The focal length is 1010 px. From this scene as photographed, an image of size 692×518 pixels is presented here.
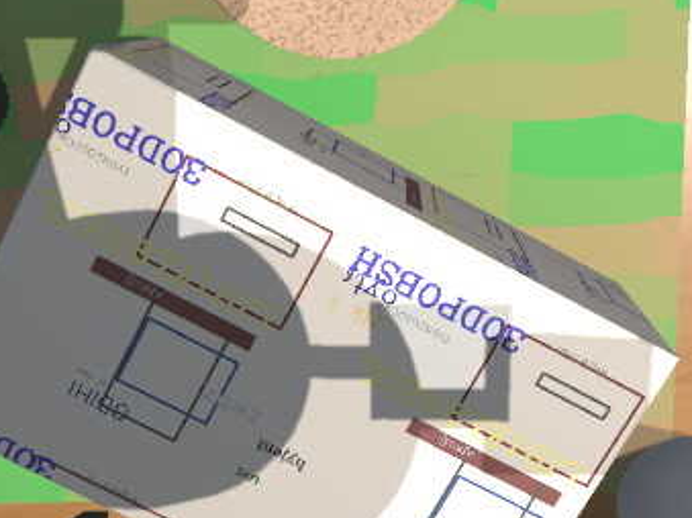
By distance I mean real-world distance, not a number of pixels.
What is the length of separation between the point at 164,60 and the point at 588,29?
5.34 inches

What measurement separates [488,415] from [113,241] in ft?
0.363

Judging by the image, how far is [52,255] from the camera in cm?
26.9

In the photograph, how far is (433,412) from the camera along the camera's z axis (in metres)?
0.275

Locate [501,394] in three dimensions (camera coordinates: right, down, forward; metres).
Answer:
(0.042, 0.037, 0.272)

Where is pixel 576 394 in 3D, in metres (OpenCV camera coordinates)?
(0.062, 0.037, 0.271)

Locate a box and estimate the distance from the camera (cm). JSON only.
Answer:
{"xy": [292, 347], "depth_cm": 27.2}

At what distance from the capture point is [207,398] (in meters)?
0.277

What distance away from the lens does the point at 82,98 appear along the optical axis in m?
0.259

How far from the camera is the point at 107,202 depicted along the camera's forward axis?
0.265 m

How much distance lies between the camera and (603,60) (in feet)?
1.064

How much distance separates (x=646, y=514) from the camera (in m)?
0.320

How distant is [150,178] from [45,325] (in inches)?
1.97

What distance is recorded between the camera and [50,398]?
0.279 metres
